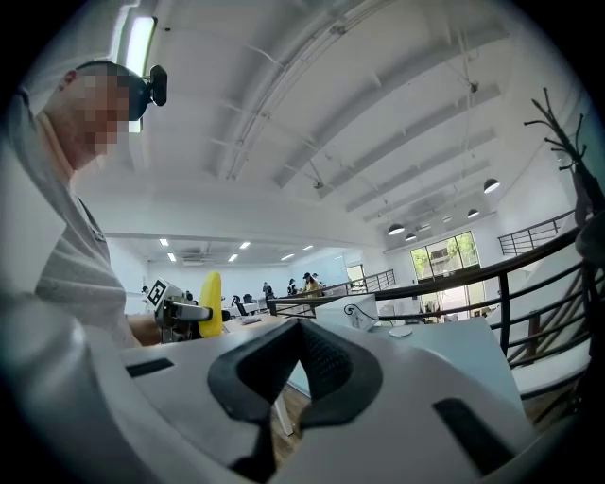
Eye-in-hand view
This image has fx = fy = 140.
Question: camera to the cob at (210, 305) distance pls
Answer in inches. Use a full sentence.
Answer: Along the camera's viewing axis, the cob at (210, 305) is 9.5 in out.

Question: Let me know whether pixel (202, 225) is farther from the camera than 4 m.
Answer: No

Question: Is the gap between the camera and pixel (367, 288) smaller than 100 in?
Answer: No

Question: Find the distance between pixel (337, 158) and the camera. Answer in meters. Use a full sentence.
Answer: The camera is separated from pixel (337, 158) by 2.686 m.

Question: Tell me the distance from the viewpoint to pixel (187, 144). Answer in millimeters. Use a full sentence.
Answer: The depth of pixel (187, 144) is 1584 mm.

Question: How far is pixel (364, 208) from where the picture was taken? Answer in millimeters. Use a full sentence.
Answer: In camera coordinates, pixel (364, 208) has a depth of 5093 mm.

